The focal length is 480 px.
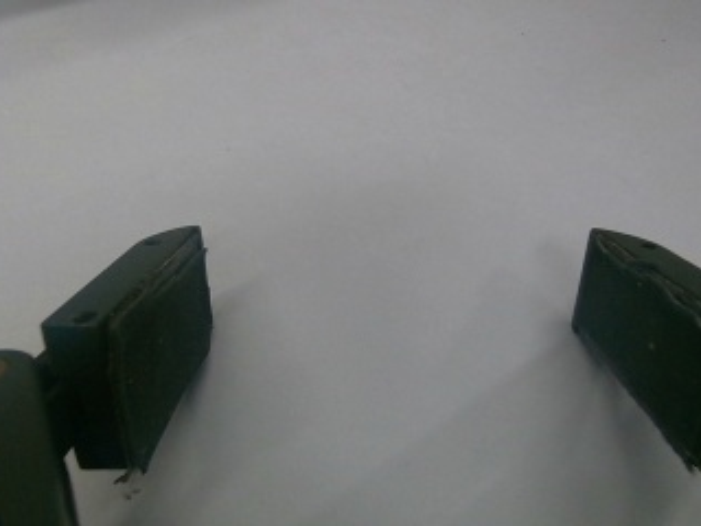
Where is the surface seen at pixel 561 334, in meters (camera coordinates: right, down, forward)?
(0.046, 0.016, 0.103)

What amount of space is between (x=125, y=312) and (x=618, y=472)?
0.293 ft

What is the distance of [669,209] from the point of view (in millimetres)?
123

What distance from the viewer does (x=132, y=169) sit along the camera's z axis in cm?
13.1

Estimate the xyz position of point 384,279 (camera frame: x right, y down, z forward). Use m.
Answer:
(0.008, 0.004, 0.111)

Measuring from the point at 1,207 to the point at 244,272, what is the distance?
0.224 ft

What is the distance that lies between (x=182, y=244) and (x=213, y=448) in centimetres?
3.9

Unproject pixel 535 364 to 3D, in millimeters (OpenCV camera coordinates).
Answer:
(39, 21, 99)

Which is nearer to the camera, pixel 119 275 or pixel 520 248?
pixel 119 275

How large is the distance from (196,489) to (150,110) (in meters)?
0.110

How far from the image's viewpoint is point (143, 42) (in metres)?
0.166

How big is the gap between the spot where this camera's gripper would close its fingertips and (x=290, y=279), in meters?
0.024

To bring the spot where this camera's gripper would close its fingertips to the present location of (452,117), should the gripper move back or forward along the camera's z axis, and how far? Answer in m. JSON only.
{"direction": "forward", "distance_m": 0.035}

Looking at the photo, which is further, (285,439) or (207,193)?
(207,193)

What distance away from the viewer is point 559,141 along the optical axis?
137 millimetres

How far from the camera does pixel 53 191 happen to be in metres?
0.127

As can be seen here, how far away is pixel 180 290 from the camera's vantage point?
80 mm

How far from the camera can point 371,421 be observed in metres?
0.093

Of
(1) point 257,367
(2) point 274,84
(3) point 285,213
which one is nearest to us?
(1) point 257,367

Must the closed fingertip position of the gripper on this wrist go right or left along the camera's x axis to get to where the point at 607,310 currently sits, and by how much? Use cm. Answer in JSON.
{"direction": "right", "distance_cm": 3.7}

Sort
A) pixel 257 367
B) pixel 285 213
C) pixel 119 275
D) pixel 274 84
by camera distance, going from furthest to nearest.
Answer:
pixel 274 84, pixel 285 213, pixel 257 367, pixel 119 275

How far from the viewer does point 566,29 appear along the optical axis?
17.1cm

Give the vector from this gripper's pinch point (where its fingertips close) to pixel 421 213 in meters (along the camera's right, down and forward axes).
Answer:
(0.011, -0.008, 0.014)

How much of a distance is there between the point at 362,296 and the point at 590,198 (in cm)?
6.8

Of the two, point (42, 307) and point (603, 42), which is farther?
point (603, 42)

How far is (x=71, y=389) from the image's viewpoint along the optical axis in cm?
6.1
